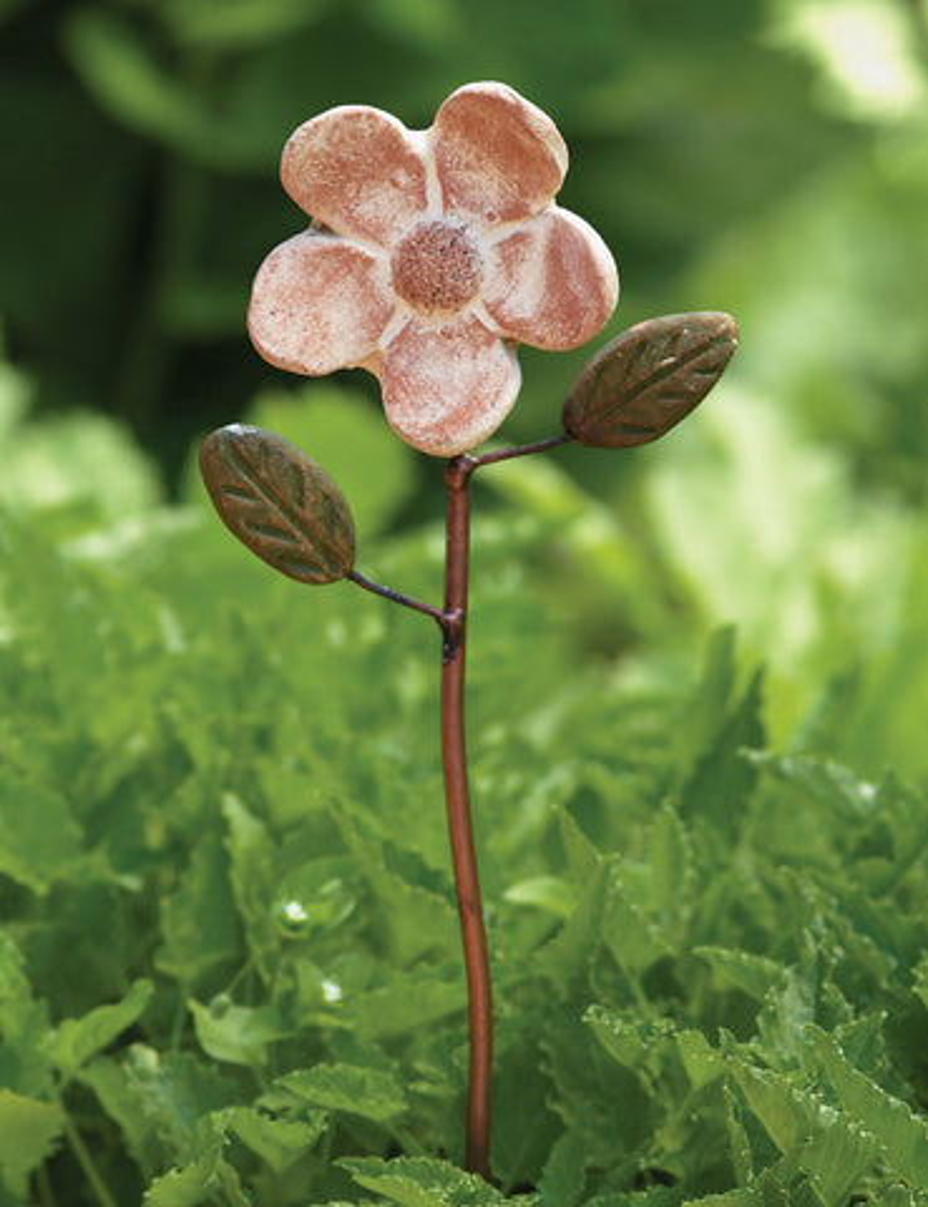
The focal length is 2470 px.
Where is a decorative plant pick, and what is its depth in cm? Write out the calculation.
Pixel: (443, 370)
Edges: (458, 91), (466, 1162)
Apparent size = sqrt((466 - 458)**2 + (1162 - 91)**2) = 1071 px
Actual size ~ 17.9 cm
Depth = focal length * actual size / apparent size = 2470 * 17.9 / 1071 = 41.3 cm
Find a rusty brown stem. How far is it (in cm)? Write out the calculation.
Pixel: (461, 808)
Edges: (451, 461), (481, 1175)
Apparent size = sqrt((481 - 451)**2 + (1175 - 461)**2) = 715 px
Actual size ~ 12.1 cm
Depth = focal length * actual size / apparent size = 2470 * 12.1 / 715 = 41.8 cm
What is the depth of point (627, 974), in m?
0.464
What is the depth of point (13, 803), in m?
0.490
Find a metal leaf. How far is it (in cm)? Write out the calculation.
Pixel: (650, 378)
Edges: (572, 433), (733, 320)
Apparent size = sqrt((733 - 572)**2 + (433 - 320)**2) = 197 px
Actual size ~ 3.2 cm
Depth = focal length * actual size / apparent size = 2470 * 3.2 / 197 = 40.1 cm
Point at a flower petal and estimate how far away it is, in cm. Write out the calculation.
Pixel: (358, 172)
Edges: (290, 137), (423, 207)
Apparent size = sqrt((423 - 290)**2 + (207 - 137)**2) = 150 px
Actual size ~ 2.5 cm
Depth = focal length * actual size / apparent size = 2470 * 2.5 / 150 = 41.2 cm
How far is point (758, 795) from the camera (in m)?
0.538
